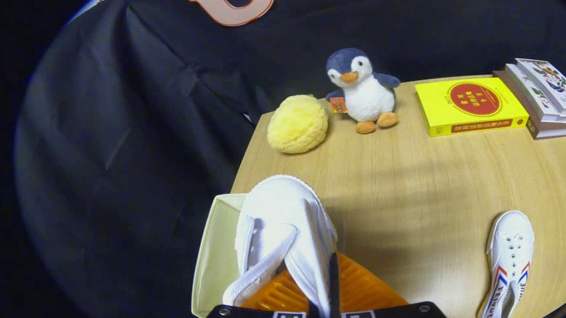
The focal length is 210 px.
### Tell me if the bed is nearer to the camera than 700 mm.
I can't see the bed here.

### What's the distance from my viewpoint to the surface at <349, 245>? Tell me briefly.
Approximately 354 mm.

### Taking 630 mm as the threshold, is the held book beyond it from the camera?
No held book in view, so I can't say.

### Give a pixel on a penguin toy, and its distance along the optical axis in millimeters.
<362, 91>, 434 mm

### Camera-to-yellow plush ball range? Tell me briefly.
Its depth is about 494 mm.

### Find the open cream storage box. Give the pixel, then the depth in millimeters.
<219, 250>, 353 mm

### is the surface at <155, 239> behind the surface at <416, 155> depth-wise
Yep

